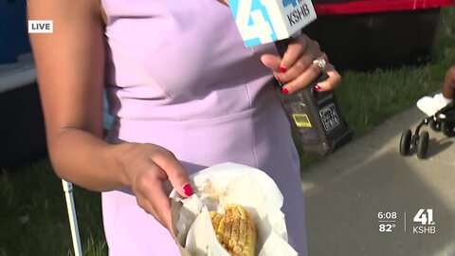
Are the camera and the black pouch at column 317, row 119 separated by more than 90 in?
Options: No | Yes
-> No
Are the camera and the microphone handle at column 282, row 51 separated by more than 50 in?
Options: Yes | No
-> Yes
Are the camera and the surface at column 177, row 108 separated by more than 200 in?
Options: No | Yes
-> No
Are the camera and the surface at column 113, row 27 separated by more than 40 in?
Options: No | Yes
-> Yes
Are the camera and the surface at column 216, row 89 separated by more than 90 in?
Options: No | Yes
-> No
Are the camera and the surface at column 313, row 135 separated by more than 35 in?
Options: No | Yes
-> Yes
